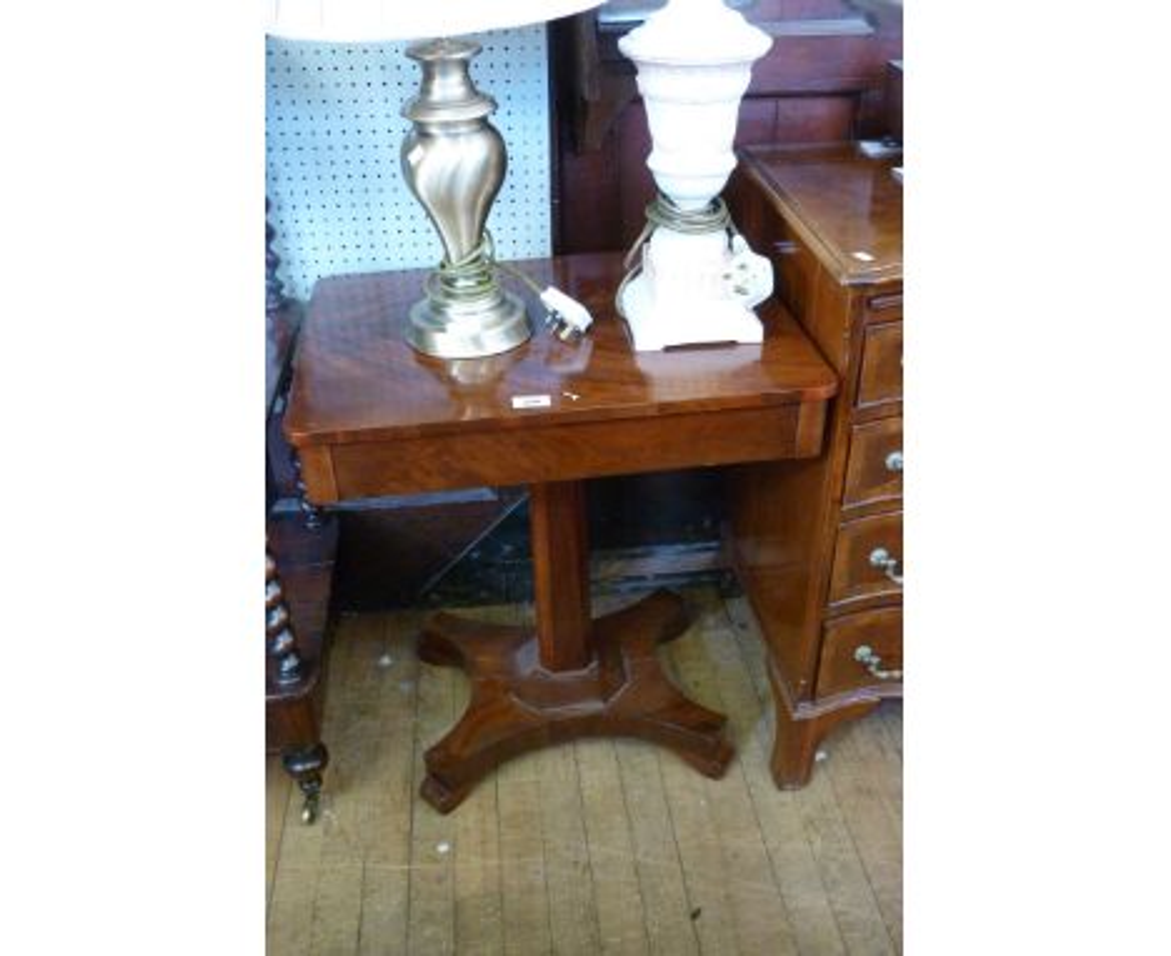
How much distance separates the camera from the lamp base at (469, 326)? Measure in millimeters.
about 1641 millimeters

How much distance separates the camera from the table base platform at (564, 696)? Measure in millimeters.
about 2000 millimeters

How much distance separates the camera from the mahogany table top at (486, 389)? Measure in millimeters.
about 1588 millimeters

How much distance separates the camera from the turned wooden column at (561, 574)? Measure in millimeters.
about 1915 millimeters

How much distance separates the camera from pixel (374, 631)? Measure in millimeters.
about 2243 millimeters

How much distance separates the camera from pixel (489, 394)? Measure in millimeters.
about 1579 millimeters

